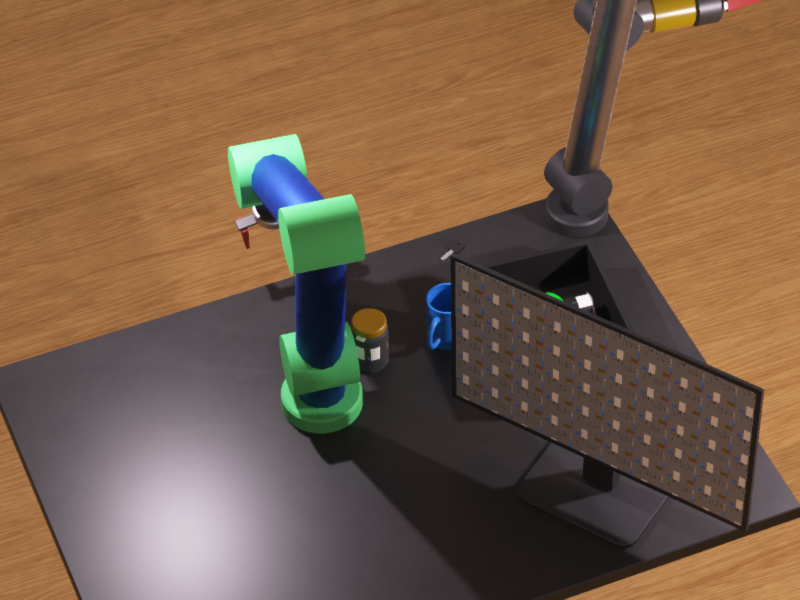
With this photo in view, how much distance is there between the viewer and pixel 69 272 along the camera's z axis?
20.095 feet

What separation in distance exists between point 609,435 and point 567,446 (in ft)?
0.35

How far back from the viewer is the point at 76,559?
4.48m

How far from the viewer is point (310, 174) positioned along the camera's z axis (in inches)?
248.78

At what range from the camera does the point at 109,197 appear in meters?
6.28

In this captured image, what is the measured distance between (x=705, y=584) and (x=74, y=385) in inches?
57.21

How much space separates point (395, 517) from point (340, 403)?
0.777ft

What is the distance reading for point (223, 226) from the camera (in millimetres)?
6212

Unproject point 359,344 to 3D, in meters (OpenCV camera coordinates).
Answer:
(-0.068, 0.075, 4.687)

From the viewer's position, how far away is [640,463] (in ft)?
14.54

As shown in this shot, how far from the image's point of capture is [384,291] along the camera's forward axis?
4869mm

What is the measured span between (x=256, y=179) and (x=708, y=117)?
7.005 ft

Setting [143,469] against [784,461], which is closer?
[143,469]

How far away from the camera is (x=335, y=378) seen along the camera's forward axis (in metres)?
4.58

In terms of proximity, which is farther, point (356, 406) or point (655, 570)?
point (655, 570)

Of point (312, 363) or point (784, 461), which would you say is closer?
point (312, 363)

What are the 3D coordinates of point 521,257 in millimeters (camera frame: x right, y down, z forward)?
(210, -73, 4815)
